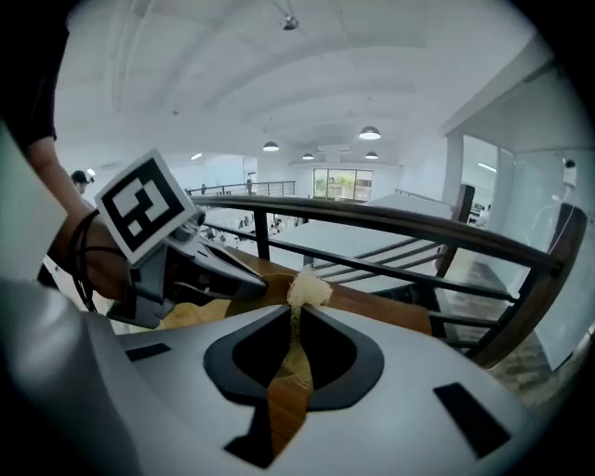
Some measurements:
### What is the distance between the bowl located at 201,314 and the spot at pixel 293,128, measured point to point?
About 6.21 m.

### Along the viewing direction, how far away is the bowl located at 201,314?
About 0.37 m.

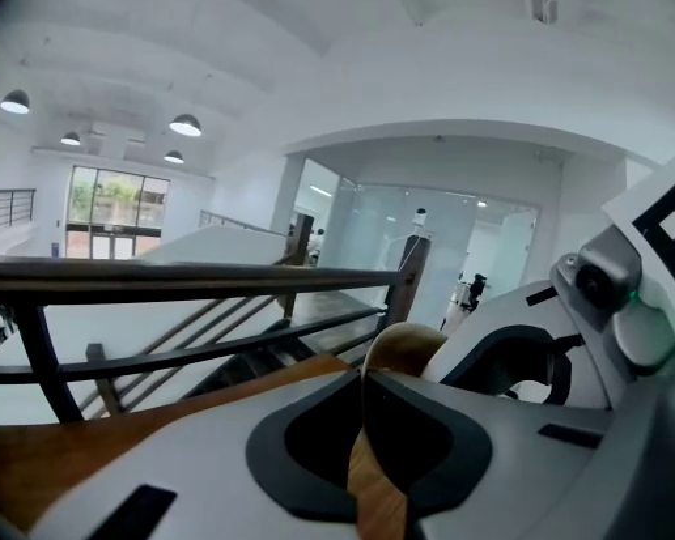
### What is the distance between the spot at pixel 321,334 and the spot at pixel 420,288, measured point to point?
About 1.88 m.

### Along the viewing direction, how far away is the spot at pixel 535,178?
About 1.83 m.

